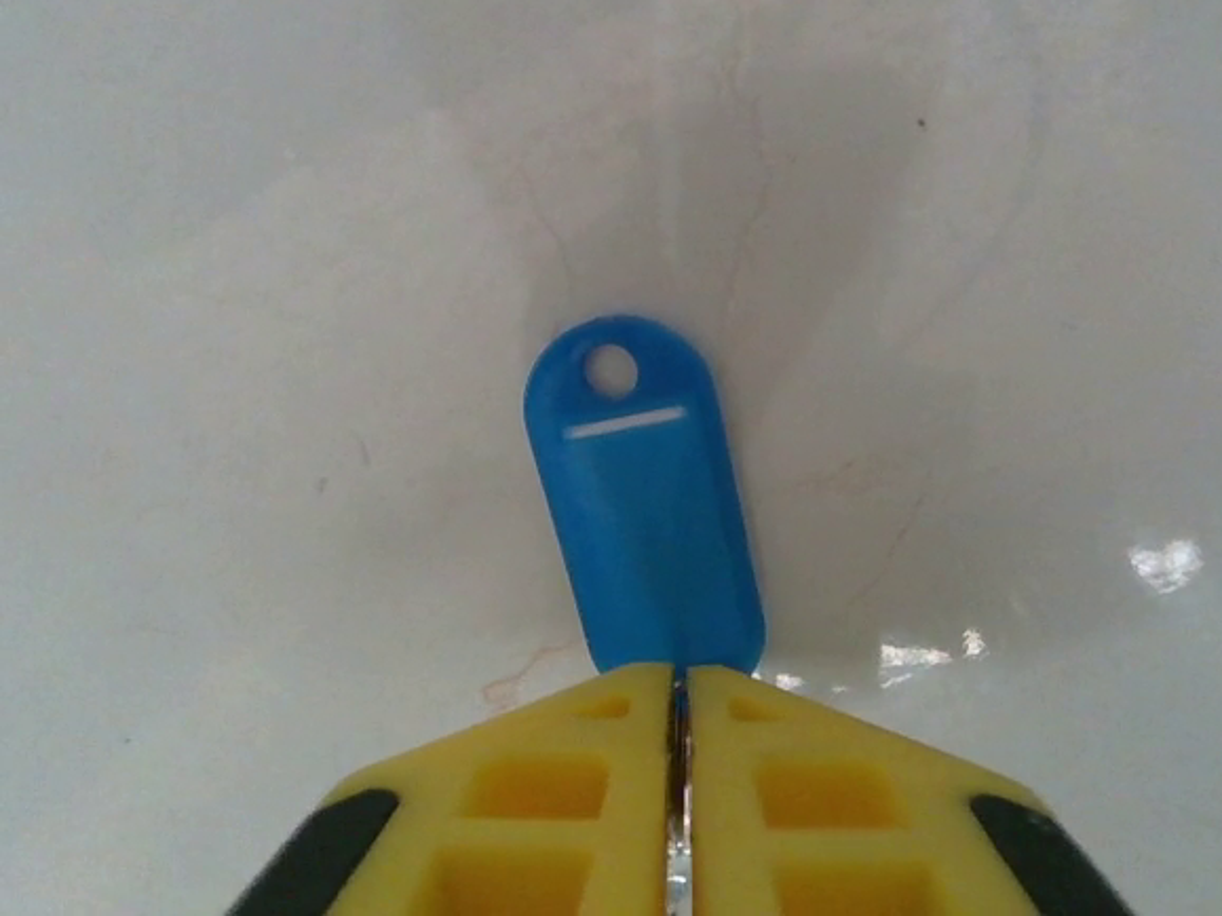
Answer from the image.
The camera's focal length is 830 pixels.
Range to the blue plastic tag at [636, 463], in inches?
about 3.7 inches
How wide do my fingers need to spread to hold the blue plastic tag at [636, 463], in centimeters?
about 2.1 centimeters
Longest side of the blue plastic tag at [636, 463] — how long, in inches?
about 1.6 inches
